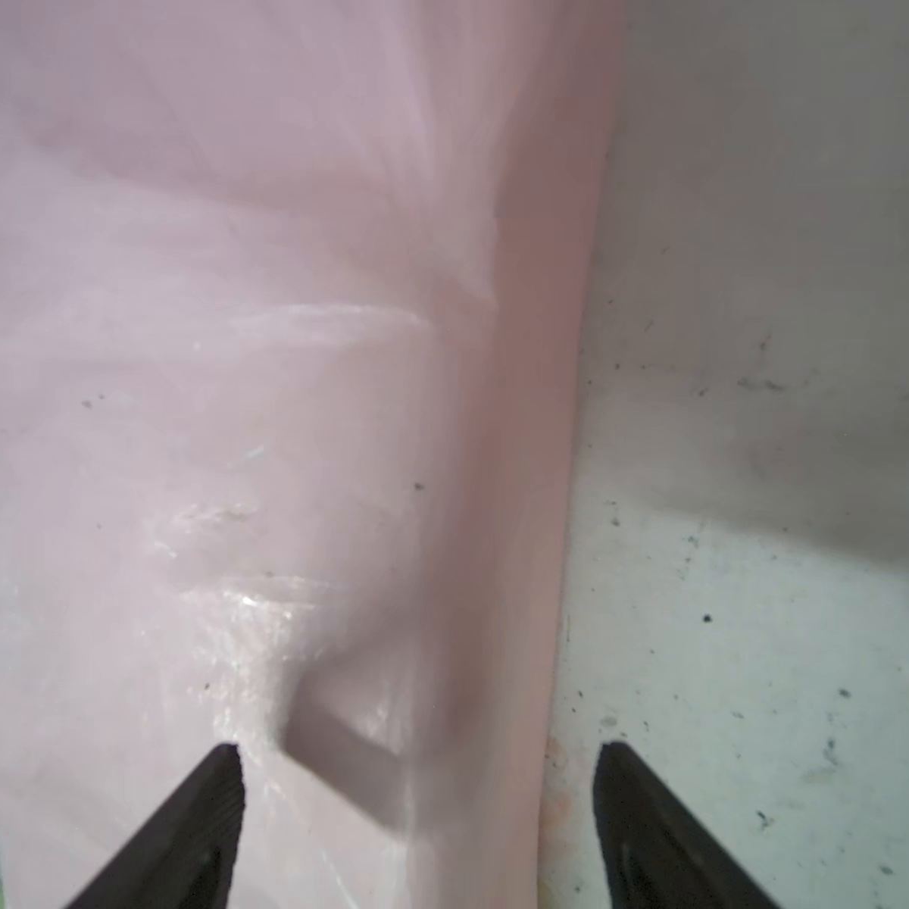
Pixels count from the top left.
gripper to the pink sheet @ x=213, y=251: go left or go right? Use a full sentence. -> Compared with the jaws, the pink sheet is off to the left.
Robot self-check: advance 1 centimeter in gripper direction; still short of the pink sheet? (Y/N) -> Y.
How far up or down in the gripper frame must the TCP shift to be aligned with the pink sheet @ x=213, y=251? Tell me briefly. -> You'd move 0.082 m up.
